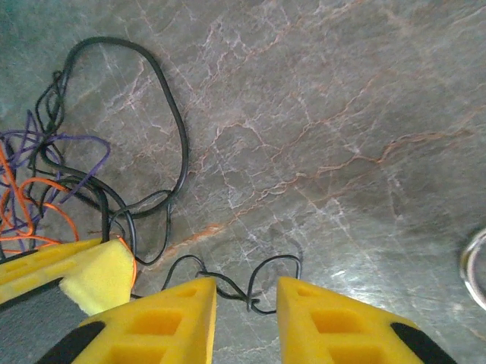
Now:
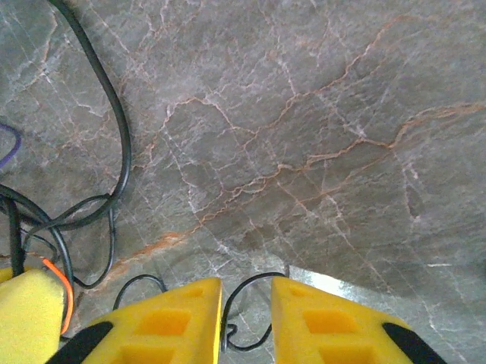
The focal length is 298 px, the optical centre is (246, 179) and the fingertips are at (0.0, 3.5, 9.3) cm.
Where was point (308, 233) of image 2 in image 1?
[317, 226]
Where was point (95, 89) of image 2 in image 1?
[166, 114]
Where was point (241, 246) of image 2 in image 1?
[266, 236]
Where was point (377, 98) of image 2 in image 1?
[369, 127]
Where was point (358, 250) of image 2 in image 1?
[355, 241]
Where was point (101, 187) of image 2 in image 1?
[163, 187]
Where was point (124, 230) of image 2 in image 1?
[177, 220]
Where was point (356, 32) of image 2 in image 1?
[353, 81]
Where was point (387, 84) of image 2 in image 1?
[375, 117]
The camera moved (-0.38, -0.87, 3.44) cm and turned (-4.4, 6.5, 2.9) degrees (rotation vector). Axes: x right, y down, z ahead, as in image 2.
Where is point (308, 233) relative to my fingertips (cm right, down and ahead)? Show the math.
Same point in image 1: (317, 226)
Lens distortion: small
With the camera's turn undone = (317, 226) rotated by (4.4, -6.5, -2.9) degrees = (283, 199)
Parallax in y = 199 - 233 = -34 px
Pixels from centre = 199 - 179 = 20 px
Depth = (focal length * move down - pixels from centre * move ahead) / parallax = (298 * (-0.87) - 20 * 3.44) / (-34) = (-259.26 - 68.8) / (-34) = -328.06 / (-34) = 9.6 cm
Right of the camera = (x - centre x) * depth / focal length = (308 - 246) * 9.6 / 298 = 2.0 cm
Down from the camera = (y - centre y) * depth / focal length = (233 - 179) * 9.6 / 298 = 1.7 cm
From the fingertips = (right, down, depth) - fingertips = (2.0, 1.7, 9.6) - (0.0, 3.5, 9.3) = (2.0, -1.8, 0.3) cm
Would closing now pinch that exact spot? maybe
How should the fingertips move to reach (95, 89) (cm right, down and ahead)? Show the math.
Same point in image 1: (166, 114)
Lens distortion: small, but the parallax is too slight for a reliable depth
Depth ≈ 11.2 cm
Right of the camera = (x - centre x) * depth / focal length = (95 - 246) * 11.2 / 298 = -5.7 cm
Down from the camera = (y - centre y) * depth / focal length = (89 - 179) * 11.2 / 298 = -3.4 cm
From the fingertips = (right, down, depth) - fingertips = (-5.7, -3.4, 11.2) - (0.0, 3.5, 9.3) = (-5.7, -6.9, 1.9) cm
Would closing now pinch that exact spot? no
